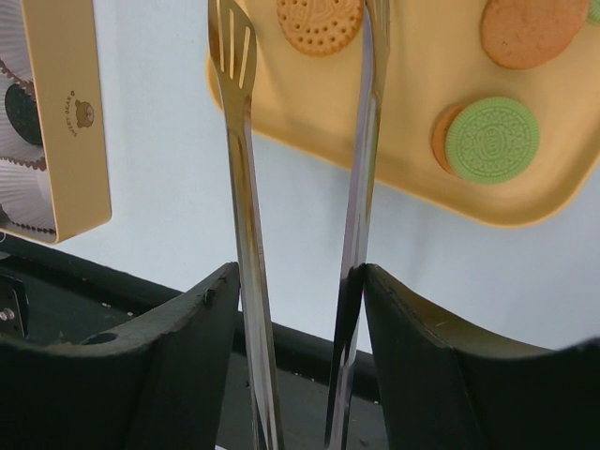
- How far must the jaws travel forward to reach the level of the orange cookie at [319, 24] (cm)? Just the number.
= 13.2
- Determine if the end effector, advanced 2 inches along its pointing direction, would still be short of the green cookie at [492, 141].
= Yes
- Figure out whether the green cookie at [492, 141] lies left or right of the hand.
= right
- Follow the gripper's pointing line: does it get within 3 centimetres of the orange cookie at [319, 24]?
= No
